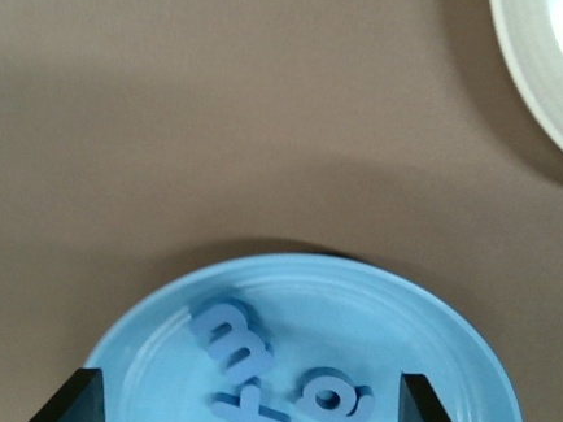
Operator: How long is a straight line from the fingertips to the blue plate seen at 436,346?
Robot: 9.3 cm
